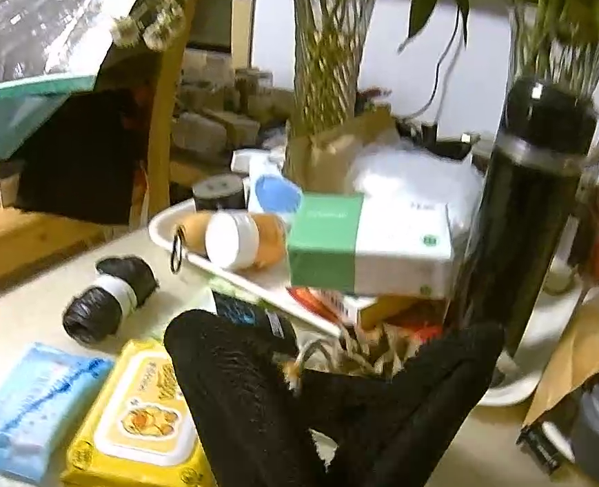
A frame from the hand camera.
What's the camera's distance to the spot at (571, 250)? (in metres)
0.704 metres

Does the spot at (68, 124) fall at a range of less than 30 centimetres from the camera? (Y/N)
N

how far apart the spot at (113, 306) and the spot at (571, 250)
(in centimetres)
63.4 centimetres

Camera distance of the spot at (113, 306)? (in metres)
0.415 metres

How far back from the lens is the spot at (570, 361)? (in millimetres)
337 millimetres

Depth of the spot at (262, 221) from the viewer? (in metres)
0.491 metres

